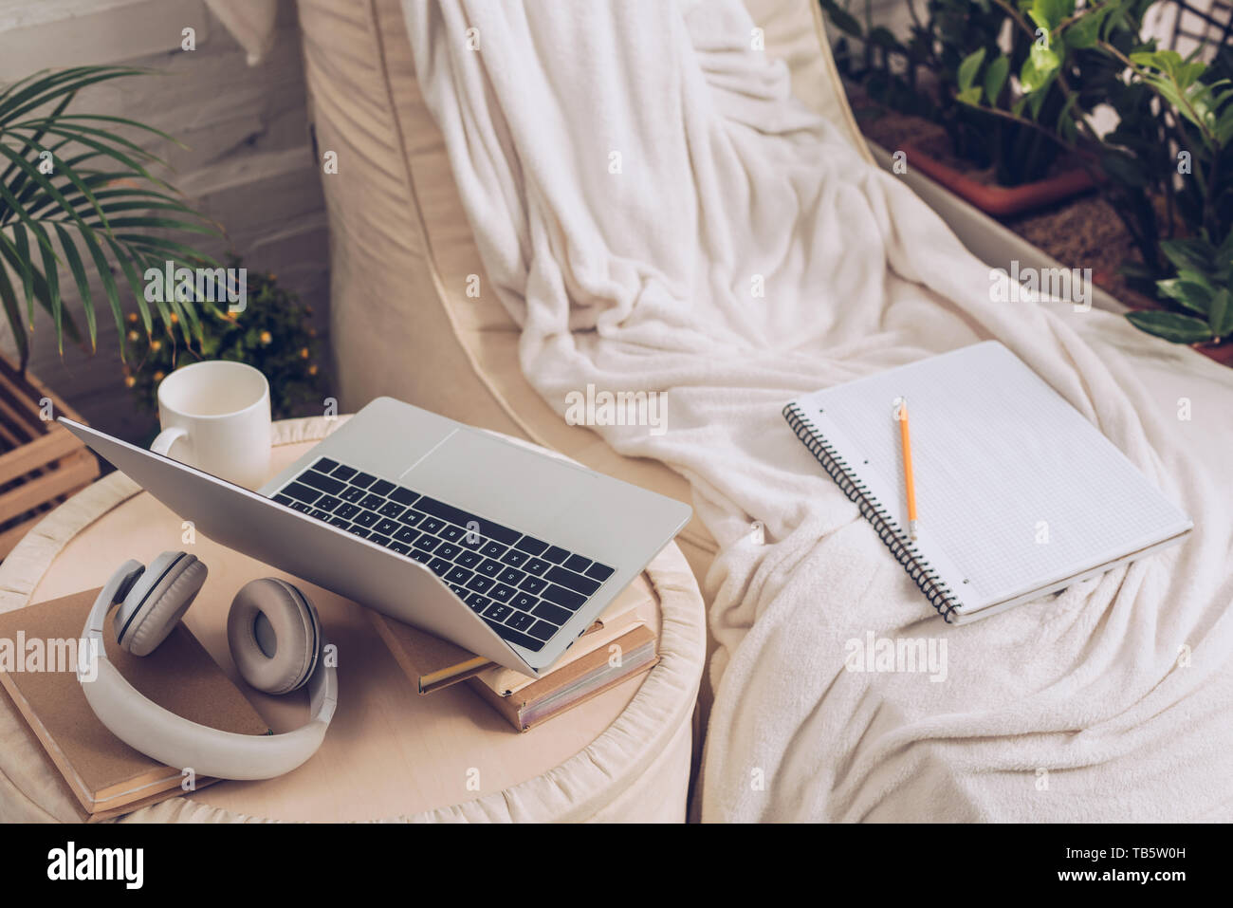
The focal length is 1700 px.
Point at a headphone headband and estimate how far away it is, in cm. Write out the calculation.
Location: (192, 734)
Edges: (78, 675), (307, 759)
Apparent size = √((307 − 78)² + (759 − 675)²) = 244 px
Real size ≈ 13.5 cm
Distance from the camera = focal length × real size / apparent size = 1700 × 13.5 / 244 = 94.1 cm
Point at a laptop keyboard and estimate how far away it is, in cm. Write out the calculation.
Location: (456, 549)
Edges: (296, 477), (579, 606)
Apparent size = √((579 − 296)² + (606 − 477)²) = 311 px
Real size ≈ 19.4 cm
Distance from the camera = focal length × real size / apparent size = 1700 × 19.4 / 311 = 106.0 cm
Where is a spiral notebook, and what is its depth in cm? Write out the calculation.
Location: (986, 477)
Edges: (790, 403), (1179, 541)
Apparent size = √((1179 − 790)² + (541 − 403)²) = 413 px
Real size ≈ 29.9 cm
Distance from the camera = focal length × real size / apparent size = 1700 × 29.9 / 413 = 123.1 cm
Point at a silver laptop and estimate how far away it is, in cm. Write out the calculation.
Location: (431, 526)
Edges: (65, 422), (642, 565)
Apparent size = √((642 − 65)² + (565 − 422)²) = 594 px
Real size ≈ 37.2 cm
Distance from the camera = focal length × real size / apparent size = 1700 × 37.2 / 594 = 106.5 cm
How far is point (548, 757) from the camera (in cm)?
100.1
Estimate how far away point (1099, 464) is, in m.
1.245
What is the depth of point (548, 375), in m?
1.389
